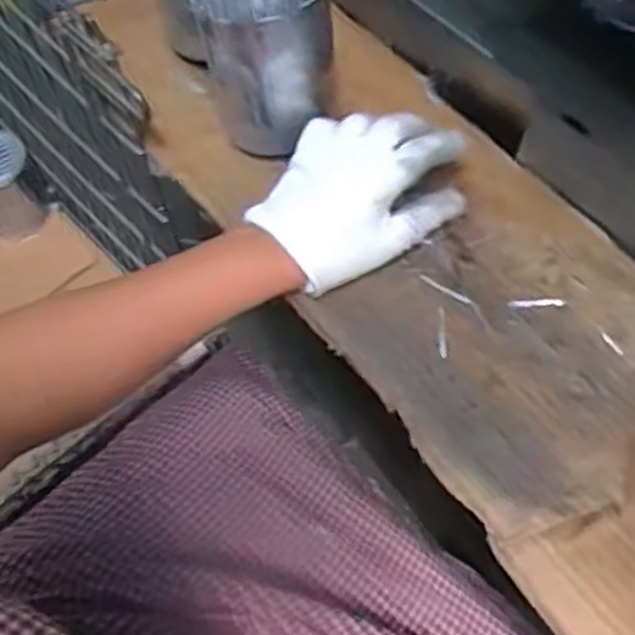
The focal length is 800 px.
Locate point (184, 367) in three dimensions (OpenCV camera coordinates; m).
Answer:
(-0.142, 0.054, 0.855)

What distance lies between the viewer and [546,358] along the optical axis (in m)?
0.527

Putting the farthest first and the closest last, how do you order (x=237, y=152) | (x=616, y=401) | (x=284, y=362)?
(x=284, y=362)
(x=237, y=152)
(x=616, y=401)

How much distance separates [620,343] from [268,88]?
0.285 m

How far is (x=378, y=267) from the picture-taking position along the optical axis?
54.4cm

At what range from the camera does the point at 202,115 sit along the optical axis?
0.618 metres

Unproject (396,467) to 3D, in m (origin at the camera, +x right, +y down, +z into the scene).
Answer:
(0.114, 0.216, 1.169)

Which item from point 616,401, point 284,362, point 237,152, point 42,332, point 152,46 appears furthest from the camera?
point 284,362

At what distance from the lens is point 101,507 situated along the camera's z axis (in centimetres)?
61.5

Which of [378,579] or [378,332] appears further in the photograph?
[378,579]

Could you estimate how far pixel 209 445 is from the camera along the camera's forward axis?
0.685 metres

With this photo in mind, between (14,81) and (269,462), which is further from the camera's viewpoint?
(14,81)

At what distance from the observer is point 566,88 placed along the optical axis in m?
0.544

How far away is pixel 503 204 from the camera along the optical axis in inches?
22.71

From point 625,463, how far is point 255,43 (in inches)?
13.71

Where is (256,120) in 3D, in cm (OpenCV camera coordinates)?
(-4.3, -13.9, 56.2)

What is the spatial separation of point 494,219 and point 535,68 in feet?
0.354

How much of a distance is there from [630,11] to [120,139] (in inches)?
15.05

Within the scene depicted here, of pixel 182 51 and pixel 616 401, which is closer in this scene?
pixel 616 401

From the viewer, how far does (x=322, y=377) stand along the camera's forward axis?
1165 millimetres

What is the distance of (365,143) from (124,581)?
34.4 centimetres

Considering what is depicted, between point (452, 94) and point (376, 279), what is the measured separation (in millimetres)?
174

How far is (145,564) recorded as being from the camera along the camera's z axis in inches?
22.69
